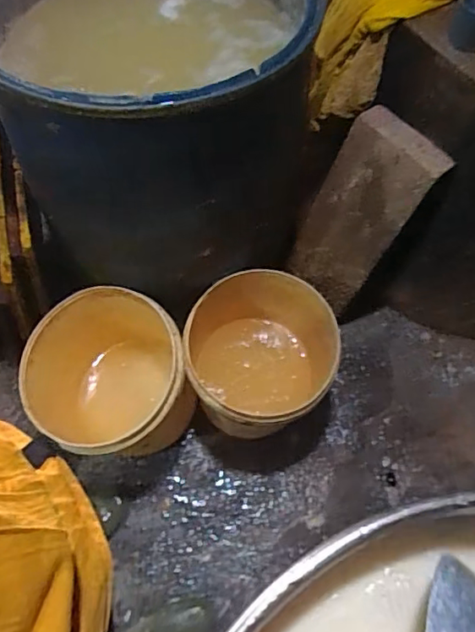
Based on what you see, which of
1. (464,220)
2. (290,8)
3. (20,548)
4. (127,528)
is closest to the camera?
(20,548)

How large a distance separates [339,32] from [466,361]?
94.3 cm

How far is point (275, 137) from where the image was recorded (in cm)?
129.2

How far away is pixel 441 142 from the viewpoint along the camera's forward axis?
982 mm

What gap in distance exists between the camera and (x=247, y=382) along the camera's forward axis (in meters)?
1.36

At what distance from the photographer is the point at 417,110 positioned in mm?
986

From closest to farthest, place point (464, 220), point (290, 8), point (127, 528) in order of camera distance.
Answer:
point (290, 8)
point (464, 220)
point (127, 528)

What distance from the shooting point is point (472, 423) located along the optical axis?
56.47 inches

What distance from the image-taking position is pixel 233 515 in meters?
1.36

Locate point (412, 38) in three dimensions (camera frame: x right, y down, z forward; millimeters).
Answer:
(314, -499, 893)

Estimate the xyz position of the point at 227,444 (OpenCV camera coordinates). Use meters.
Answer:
(-0.025, 0.323, 1.468)

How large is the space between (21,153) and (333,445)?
100.2 cm

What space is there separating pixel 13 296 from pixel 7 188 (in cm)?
21.3

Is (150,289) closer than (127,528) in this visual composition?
Yes

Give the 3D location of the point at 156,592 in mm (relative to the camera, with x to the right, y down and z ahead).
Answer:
(-177, 596, 1291)

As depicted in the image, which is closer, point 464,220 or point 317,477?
point 464,220

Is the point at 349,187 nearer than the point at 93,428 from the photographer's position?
Yes

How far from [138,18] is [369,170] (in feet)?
1.86

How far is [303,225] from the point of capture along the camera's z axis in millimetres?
1307

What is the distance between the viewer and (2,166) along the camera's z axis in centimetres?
104.0

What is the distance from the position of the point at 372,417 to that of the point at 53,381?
0.80 meters

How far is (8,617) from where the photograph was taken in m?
0.36

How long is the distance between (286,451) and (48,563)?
1.09 metres
